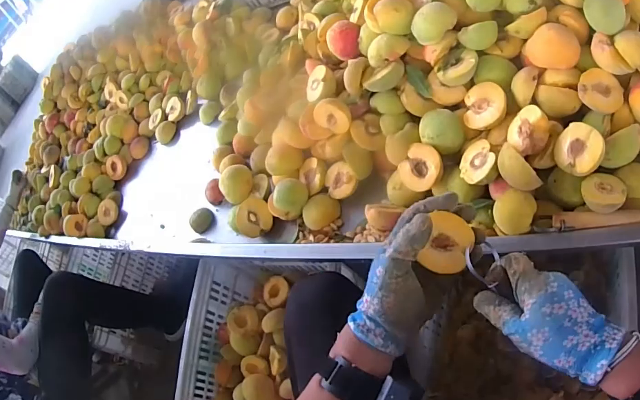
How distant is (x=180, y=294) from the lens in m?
1.296

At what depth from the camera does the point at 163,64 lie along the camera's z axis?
115.8cm

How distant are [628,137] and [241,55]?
0.871m

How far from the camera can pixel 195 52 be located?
106.6cm

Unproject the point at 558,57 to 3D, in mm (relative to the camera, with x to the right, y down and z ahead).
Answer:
(281, -174, 432)

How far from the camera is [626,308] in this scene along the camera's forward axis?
483 mm

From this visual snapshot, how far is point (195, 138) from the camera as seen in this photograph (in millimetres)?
962

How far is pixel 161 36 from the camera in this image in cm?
119.6

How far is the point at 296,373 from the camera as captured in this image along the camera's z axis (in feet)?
1.750

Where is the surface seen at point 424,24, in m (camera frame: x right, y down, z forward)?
(0.130, -0.230, 0.510)

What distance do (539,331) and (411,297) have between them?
124 millimetres

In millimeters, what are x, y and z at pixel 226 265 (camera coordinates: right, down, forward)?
(-226, 156, 991)

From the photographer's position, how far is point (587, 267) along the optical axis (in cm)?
67.4

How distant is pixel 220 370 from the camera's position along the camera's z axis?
2.814 ft
